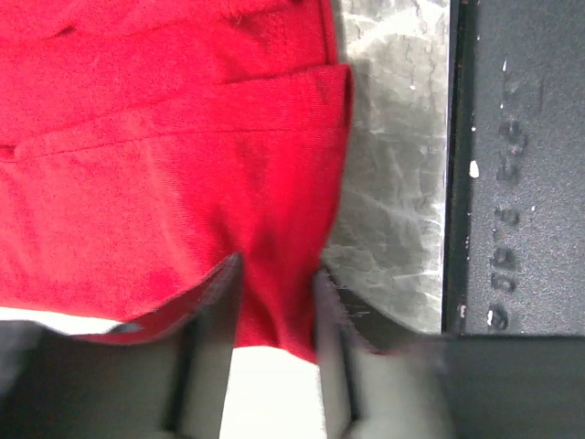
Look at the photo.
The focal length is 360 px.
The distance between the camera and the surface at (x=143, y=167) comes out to 17.1 centimeters.
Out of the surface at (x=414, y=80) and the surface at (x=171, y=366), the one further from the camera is the surface at (x=414, y=80).
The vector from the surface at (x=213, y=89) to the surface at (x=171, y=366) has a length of 11.7 centimeters.
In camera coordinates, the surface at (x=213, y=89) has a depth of 14.7 centimeters.
